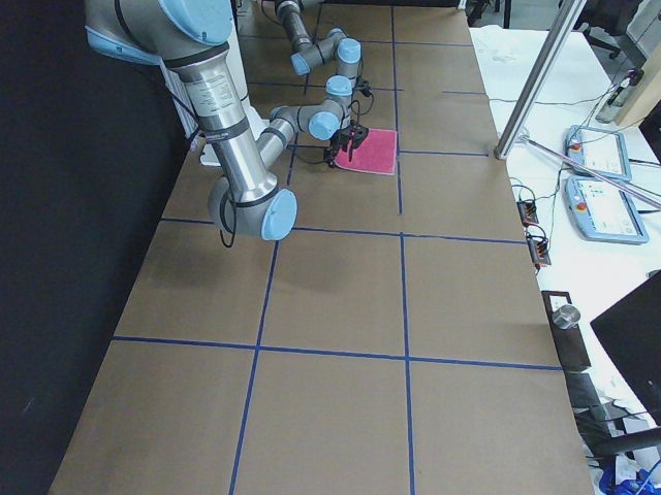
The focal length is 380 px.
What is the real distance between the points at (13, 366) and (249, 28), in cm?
183.6
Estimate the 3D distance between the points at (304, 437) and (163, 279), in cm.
60.7
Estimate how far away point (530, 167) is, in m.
1.557
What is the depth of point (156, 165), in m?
1.415
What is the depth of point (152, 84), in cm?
131.4
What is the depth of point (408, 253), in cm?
119.5
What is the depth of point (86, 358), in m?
1.093
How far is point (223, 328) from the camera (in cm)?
105.4
